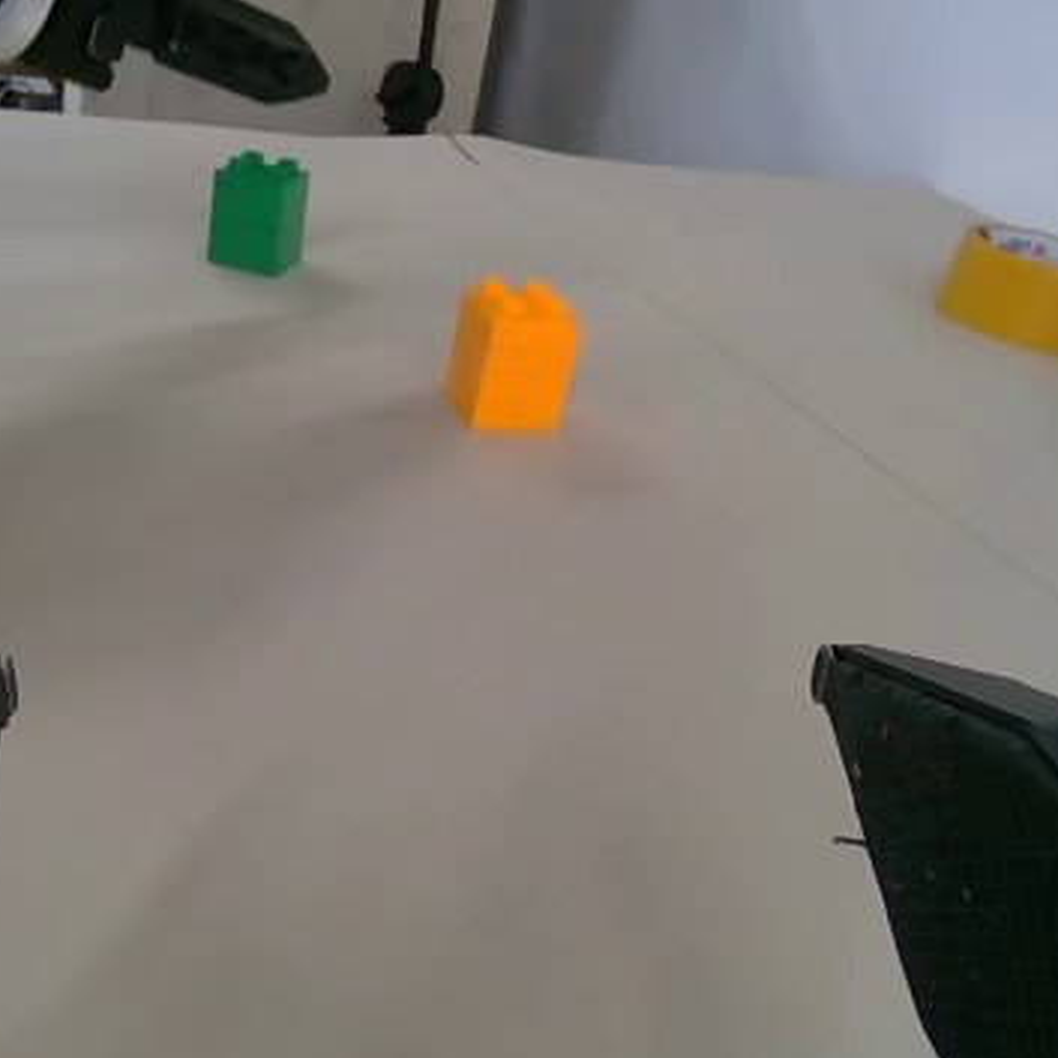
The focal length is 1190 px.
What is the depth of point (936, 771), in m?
0.09
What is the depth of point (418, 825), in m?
0.23
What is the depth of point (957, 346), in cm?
55.6
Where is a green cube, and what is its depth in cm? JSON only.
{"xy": [259, 199], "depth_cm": 47.7}
